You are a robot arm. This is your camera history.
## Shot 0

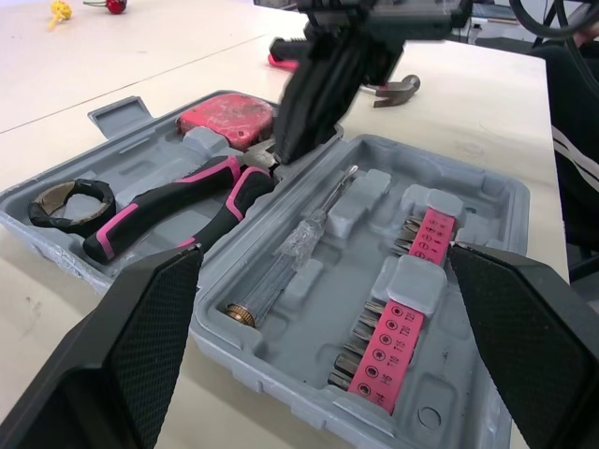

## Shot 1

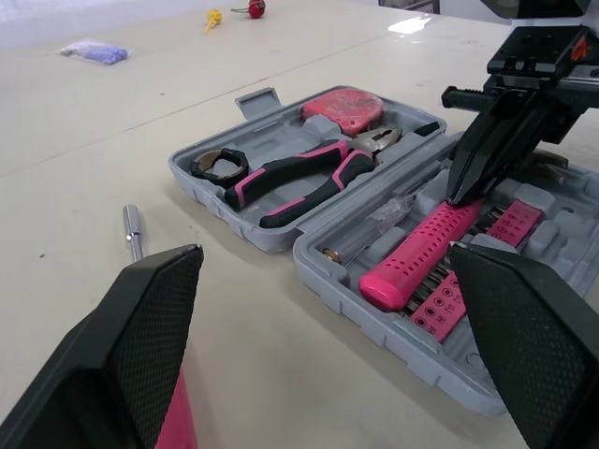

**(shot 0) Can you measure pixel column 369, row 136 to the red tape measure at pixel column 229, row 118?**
Roughly 4.2in.

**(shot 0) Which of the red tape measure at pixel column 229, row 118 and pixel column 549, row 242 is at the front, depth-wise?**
Pixel column 549, row 242.

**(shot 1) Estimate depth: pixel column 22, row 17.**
Roughly 25.3in.

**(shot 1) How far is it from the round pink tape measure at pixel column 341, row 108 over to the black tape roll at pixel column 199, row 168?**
Roughly 5.5in.

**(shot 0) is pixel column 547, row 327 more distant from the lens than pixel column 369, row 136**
No.

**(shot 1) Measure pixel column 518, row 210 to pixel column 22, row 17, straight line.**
Roughly 32.6in.

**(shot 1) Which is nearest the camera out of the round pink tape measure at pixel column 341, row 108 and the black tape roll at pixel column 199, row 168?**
The black tape roll.

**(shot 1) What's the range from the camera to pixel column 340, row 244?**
Roughly 8.1in.

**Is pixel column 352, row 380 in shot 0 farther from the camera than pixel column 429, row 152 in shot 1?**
No.

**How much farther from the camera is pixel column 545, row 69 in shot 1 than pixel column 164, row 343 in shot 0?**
4.5in.

